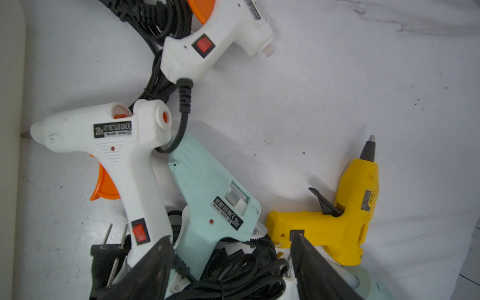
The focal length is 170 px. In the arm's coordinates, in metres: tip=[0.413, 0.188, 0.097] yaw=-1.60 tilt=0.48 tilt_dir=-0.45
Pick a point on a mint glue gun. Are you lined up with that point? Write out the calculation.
Mint glue gun: pixel (207, 186)
Where the gripper would land: (225, 218)
Gap right in the image ≈ -0.014 m
Gap up in the image ≈ 0.023 m
Image right, in the arm's axes = (cos(yaw), sin(yaw)) = (cos(-1.60), sin(-1.60)) = (-0.029, -1.000)
Image up, in the arm's axes = (-sin(yaw), cos(yaw)) = (1.000, -0.029)
Move = gap right · image right + gap up · image up = -0.014 · (-0.029, -1.000) + 0.023 · (1.000, -0.029) = (0.023, 0.013) m
Target = tip + move = (0.413, 0.188) + (0.023, 0.013) = (0.436, 0.201) m
Distance to move = √(0.023² + 0.013²) = 0.026 m
Lined up (within 0.02 m)? 0.026 ≥ 0.02, so no
